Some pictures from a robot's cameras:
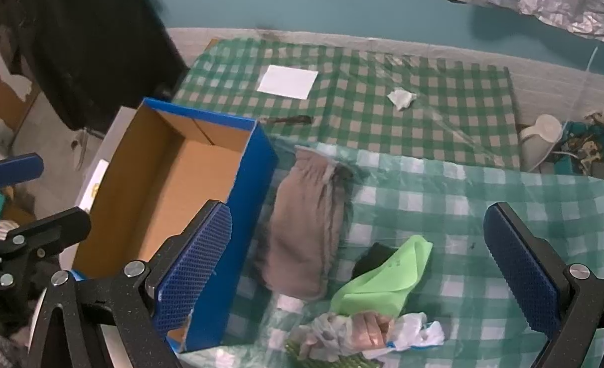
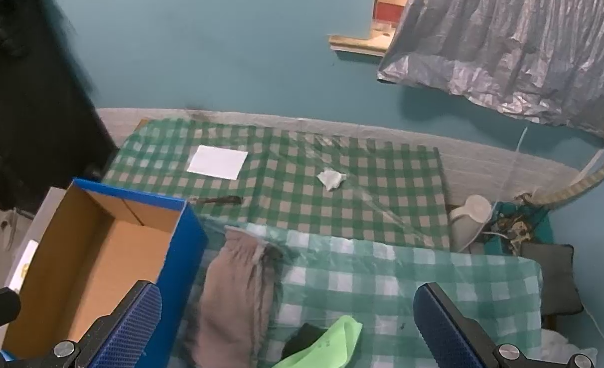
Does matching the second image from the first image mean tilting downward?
no
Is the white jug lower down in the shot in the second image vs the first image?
yes
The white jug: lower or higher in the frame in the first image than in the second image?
higher
